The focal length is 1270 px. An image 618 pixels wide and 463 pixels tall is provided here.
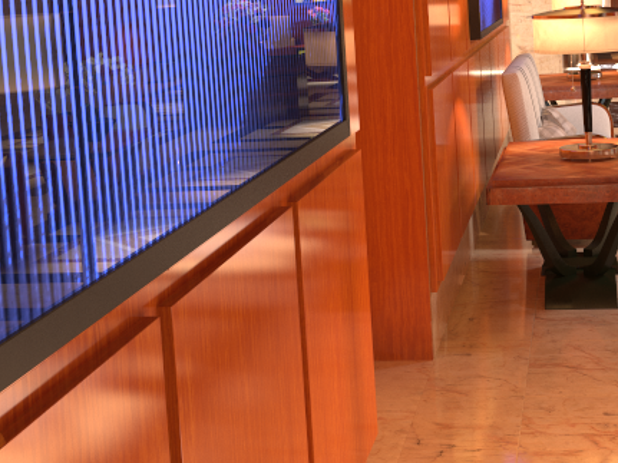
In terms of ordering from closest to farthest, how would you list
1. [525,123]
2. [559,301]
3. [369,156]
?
[369,156]
[559,301]
[525,123]

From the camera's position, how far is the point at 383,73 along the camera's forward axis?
479 centimetres

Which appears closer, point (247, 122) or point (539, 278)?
point (247, 122)

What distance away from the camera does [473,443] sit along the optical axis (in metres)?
4.09

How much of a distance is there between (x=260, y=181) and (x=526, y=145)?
4438 millimetres

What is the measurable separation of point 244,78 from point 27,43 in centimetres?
78

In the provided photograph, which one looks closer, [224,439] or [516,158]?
[224,439]

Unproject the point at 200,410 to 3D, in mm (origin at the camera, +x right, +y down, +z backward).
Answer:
(-157, 257, -1901)

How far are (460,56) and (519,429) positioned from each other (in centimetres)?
254

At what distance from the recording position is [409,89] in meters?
4.78

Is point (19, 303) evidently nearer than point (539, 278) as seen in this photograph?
Yes

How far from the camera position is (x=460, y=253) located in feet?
20.2

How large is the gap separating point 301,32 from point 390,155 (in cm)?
250

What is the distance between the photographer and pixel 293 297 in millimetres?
2491

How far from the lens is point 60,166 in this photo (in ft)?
4.21

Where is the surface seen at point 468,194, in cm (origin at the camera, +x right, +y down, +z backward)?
(77, -18, -612)

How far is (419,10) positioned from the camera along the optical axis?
15.6 feet

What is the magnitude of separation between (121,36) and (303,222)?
1.18 metres

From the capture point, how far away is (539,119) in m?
7.24

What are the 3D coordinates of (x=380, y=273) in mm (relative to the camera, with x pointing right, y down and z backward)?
(278, 157, -4951)

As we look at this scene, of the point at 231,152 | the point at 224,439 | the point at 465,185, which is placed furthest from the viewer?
the point at 465,185

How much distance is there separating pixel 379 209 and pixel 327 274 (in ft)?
6.91

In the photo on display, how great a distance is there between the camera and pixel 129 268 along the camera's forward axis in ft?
4.77
